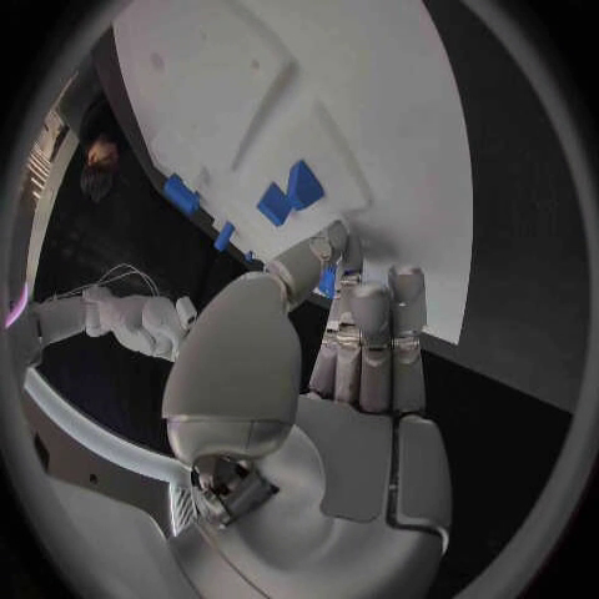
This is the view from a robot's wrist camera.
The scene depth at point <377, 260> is 12.8 cm.
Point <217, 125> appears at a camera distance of 8.4 cm.
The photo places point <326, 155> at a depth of 7.1 cm.
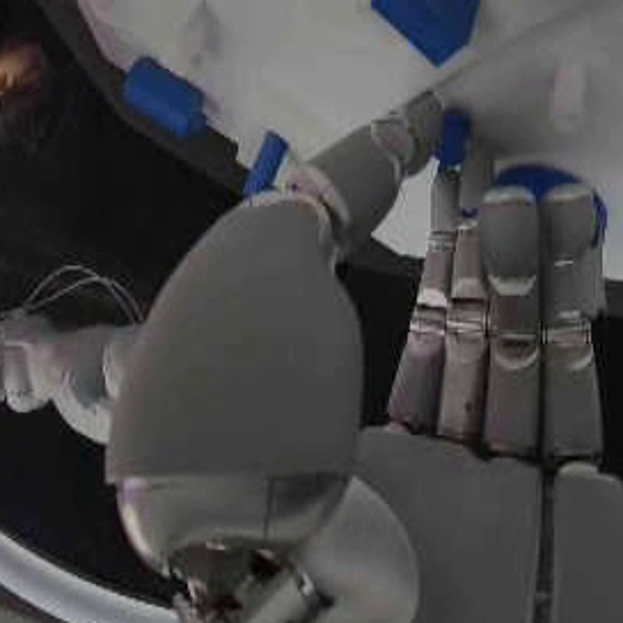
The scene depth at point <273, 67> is 13.5 cm.
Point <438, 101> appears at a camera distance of 9.7 cm.
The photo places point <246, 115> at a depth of 20.7 cm.
